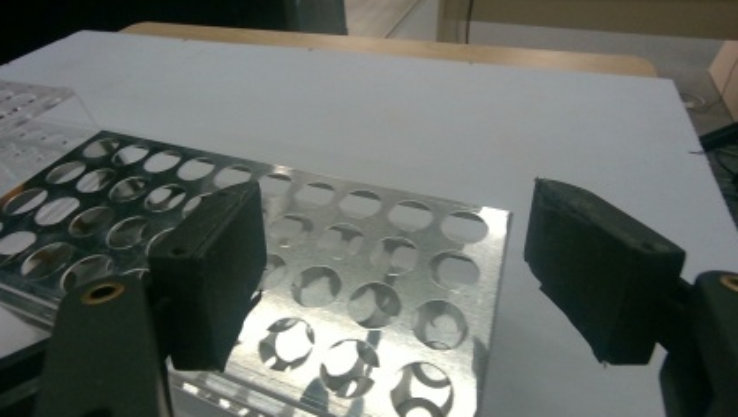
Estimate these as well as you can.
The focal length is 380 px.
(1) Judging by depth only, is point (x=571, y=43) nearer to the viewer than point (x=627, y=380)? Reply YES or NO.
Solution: NO
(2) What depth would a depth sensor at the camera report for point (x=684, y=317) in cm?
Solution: about 6.9 cm
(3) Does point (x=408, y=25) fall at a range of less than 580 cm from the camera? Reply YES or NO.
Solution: YES
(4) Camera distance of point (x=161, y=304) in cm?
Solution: about 6.9 cm
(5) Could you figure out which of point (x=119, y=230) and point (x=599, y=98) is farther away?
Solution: point (x=599, y=98)
